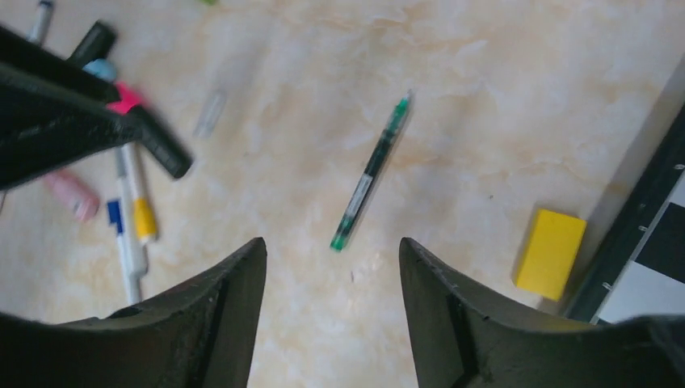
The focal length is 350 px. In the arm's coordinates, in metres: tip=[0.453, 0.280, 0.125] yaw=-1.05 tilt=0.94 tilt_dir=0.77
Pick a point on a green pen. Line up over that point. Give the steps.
Green pen: at (367, 174)
Where the gripper would land: (383, 229)
Error right in the picture ≈ -0.010 m
Error up in the picture ≈ 0.039 m
Picture right, in the arm's axes = (cos(yaw), sin(yaw)) = (cos(-1.05), sin(-1.05)) = (0.498, -0.867)
Picture up, in the arm's axes = (-sin(yaw), cos(yaw)) = (0.867, 0.498)
Move = error right · picture right + error up · picture up = -0.010 · (0.498, -0.867) + 0.039 · (0.867, 0.498) = (0.029, 0.028) m
Goal = tip + move = (0.453, 0.280) + (0.029, 0.028) = (0.482, 0.308) m
Distance to move = √(0.029² + 0.028²) = 0.040 m
Already lined up (within 0.02 m)? 0.040 ≥ 0.02, so no
